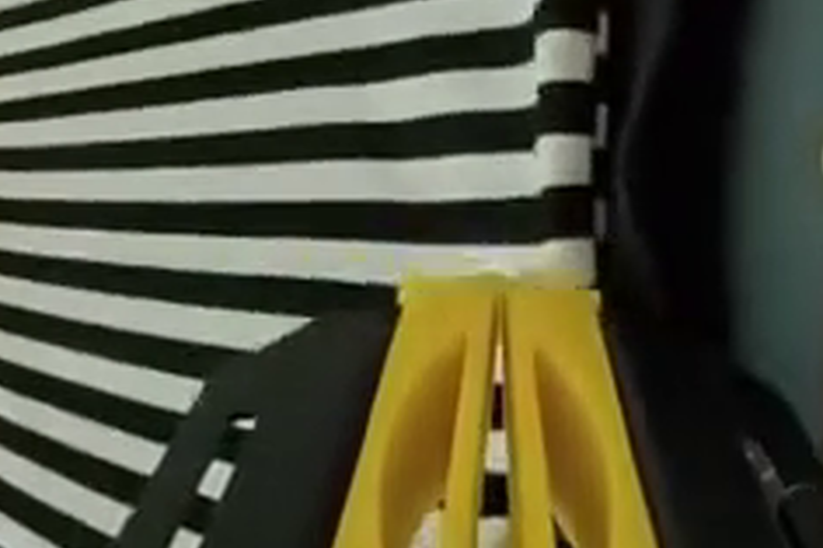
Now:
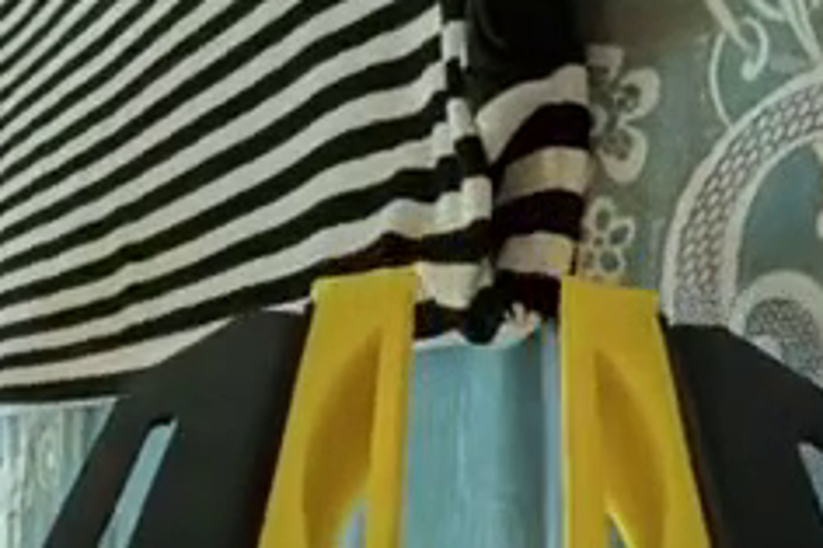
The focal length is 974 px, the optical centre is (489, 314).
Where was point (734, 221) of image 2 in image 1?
out of view
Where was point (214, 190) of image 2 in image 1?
[132, 384]
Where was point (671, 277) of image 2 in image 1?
out of view
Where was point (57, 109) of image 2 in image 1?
out of view
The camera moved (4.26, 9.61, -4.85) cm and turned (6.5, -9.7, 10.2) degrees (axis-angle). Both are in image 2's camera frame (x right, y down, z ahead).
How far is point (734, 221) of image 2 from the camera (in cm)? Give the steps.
Same point in image 1: out of view, so can't triangulate
Depth by eye ≈ 16.5 cm
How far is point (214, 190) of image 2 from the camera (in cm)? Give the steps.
Same point in image 1: (132, 384)
Lens distortion: too large to triangulate
Depth by eye ≈ 29.6 cm
